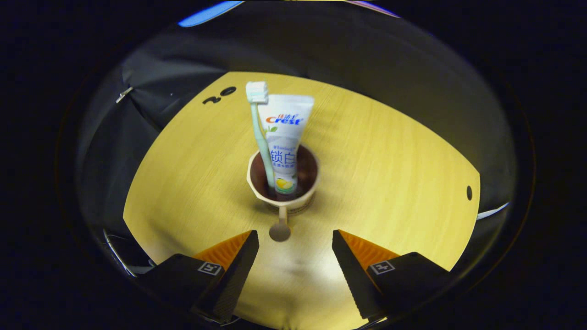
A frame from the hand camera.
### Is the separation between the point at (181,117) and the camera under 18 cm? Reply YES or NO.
NO

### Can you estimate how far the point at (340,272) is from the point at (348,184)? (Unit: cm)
18.6 cm

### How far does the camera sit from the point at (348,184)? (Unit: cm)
25.0 cm

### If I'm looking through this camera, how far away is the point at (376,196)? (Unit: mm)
237 mm

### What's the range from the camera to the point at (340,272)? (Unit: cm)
18.8 cm

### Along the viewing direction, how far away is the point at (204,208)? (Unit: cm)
24.3 cm

